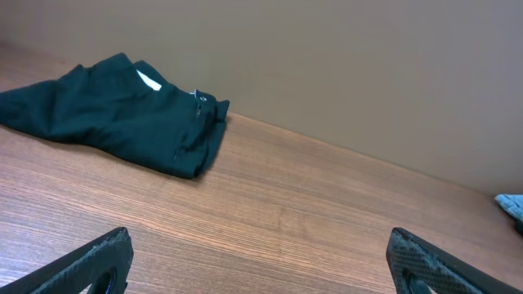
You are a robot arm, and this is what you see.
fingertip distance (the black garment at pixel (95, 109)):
39.9 cm
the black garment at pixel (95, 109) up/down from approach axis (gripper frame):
4.9 cm down
